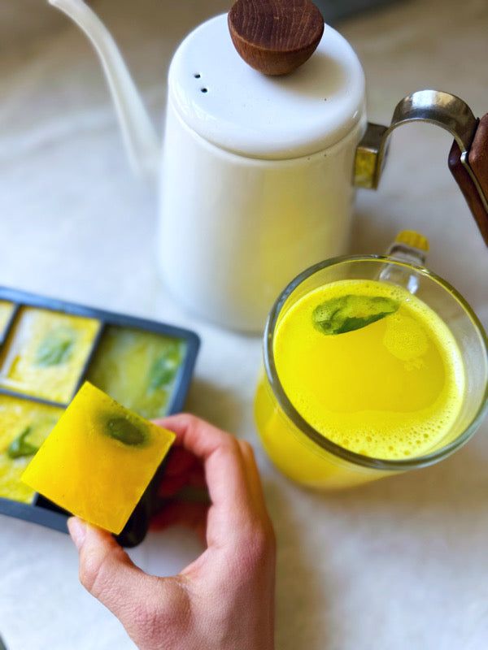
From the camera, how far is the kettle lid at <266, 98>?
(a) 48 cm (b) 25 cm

a

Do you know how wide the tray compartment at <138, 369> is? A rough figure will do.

5 cm.

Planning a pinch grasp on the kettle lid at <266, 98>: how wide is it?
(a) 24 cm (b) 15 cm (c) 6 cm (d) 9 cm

d

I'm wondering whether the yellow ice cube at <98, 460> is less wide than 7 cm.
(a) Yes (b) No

a

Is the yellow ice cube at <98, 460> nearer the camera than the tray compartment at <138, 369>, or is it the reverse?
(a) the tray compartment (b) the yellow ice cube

b

